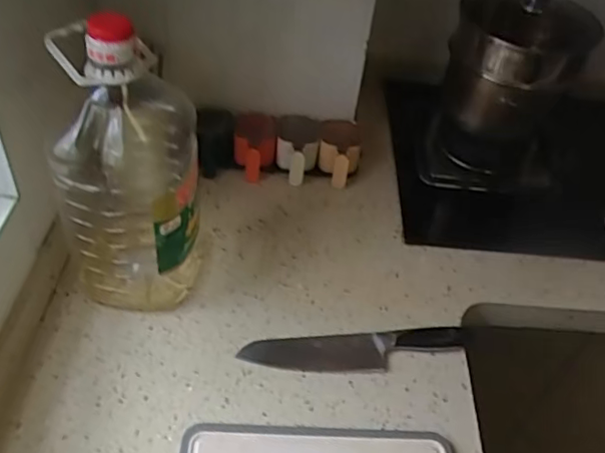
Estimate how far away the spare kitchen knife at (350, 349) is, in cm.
72.1
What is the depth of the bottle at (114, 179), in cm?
67.4
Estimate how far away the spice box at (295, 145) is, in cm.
93.1
